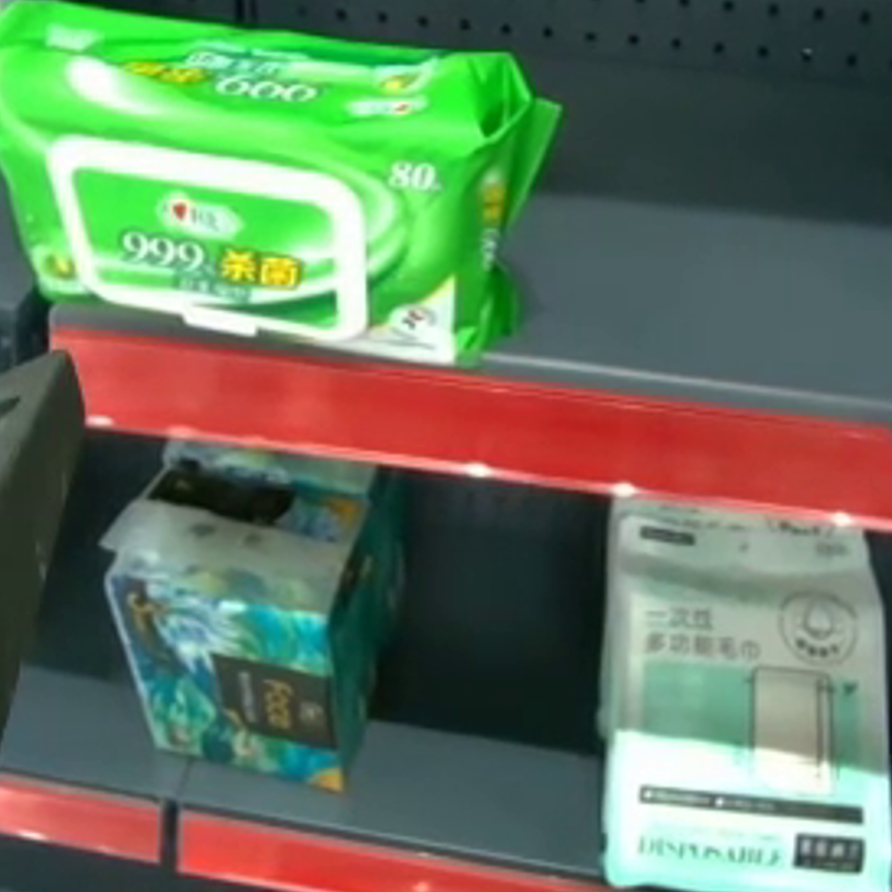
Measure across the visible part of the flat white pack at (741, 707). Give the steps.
Actual size ≈ 18.3 cm
Edges: (599, 707), (887, 707)
Size in the image = 887 - 599 = 288 px
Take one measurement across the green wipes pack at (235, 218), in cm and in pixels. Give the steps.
Actual size ≈ 10.7 cm
Edges: (223, 326), (257, 31)
Size in the image = √((257 - 223)² + (326 - 31)²) = 297 px
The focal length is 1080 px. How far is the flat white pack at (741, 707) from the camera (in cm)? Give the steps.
Depth = focal length × actual size / size in the image = 1080 × 18.3 / 288 = 68.6 cm
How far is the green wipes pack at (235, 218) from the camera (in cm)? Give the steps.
Depth = focal length × actual size / size in the image = 1080 × 10.7 / 297 = 38.9 cm
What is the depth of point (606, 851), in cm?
67.2
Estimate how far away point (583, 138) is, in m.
0.538
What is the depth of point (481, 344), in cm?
41.2
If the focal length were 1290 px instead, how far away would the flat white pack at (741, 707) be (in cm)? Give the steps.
Depth = focal length × actual size / size in the image = 1290 × 18.3 / 288 = 82.0 cm
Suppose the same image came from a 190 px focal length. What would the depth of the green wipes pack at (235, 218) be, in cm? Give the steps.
Depth = focal length × actual size / size in the image = 190 × 10.7 / 297 = 6.8 cm
